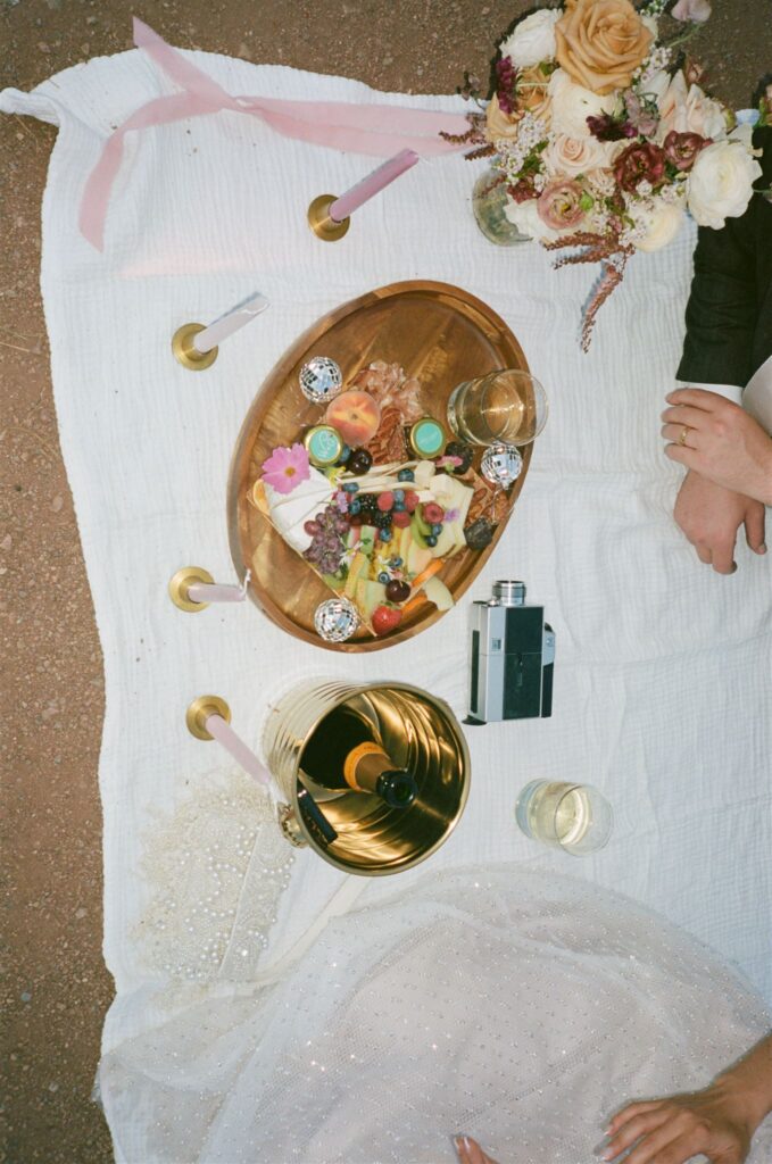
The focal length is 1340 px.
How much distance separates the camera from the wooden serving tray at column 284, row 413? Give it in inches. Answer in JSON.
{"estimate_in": 57.8}

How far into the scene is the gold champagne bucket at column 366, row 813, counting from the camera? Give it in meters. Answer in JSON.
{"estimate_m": 1.462}

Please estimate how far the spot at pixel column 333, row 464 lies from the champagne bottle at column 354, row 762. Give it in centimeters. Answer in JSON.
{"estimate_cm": 32.6}

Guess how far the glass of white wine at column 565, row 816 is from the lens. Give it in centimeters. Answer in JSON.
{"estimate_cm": 164.5}

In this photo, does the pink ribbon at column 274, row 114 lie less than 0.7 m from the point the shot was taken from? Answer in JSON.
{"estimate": false}

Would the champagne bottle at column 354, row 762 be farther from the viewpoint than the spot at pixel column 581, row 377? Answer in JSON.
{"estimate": false}

